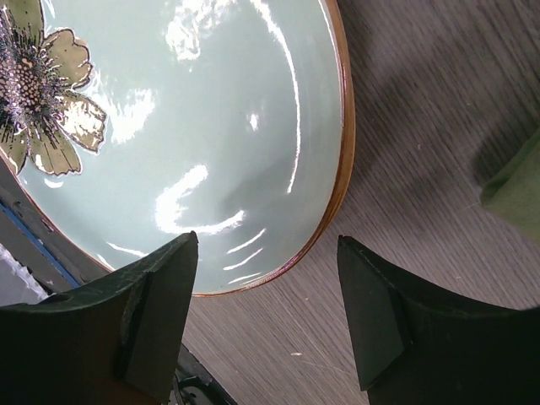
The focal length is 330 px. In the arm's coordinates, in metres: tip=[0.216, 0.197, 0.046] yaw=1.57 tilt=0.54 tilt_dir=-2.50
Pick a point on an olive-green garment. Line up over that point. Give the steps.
Olive-green garment: pixel (510, 196)
Spot straight below the gripper: (270, 234)
Offset right in the image ≈ 0.088 m
Offset up in the image ≈ 0.035 m
Image right, in the arm's axes = (cos(yaw), sin(yaw)) = (cos(1.57), sin(1.57)) = (0.001, 1.000)
Image up, in the arm's axes = (-sin(yaw), cos(yaw)) = (-1.000, 0.001)
Move = offset right × image right + offset up × image up = 0.088 × (0.001, 1.000) + 0.035 × (-1.000, 0.001) = (-0.035, 0.088) m
Target = tip + move = (0.216, 0.197) + (-0.035, 0.088) = (0.181, 0.285) m
Length of the move = √((-0.035)² + 0.088²) = 0.095 m
Lined up before the move (within 0.02 m)? 0.095 ≥ 0.02, so no
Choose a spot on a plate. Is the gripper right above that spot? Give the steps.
Plate: pixel (167, 118)
Spot straight below the gripper: (270, 234)
Offset right in the image ≈ -0.056 m
Offset up in the image ≈ 0.048 m
Image right, in the arm's axes = (cos(yaw), sin(yaw)) = (cos(1.57), sin(1.57)) = (0.001, 1.000)
Image up, in the arm's axes = (-sin(yaw), cos(yaw)) = (-1.000, 0.001)
Move = offset right × image right + offset up × image up = -0.056 × (0.001, 1.000) + 0.048 × (-1.000, 0.001) = (-0.048, -0.056) m
Target = tip + move = (0.216, 0.197) + (-0.048, -0.056) = (0.168, 0.141) m
Length of the move = √((-0.048)² + (-0.056)²) = 0.074 m
Lined up (within 0.02 m)? 0.074 ≥ 0.02, so no
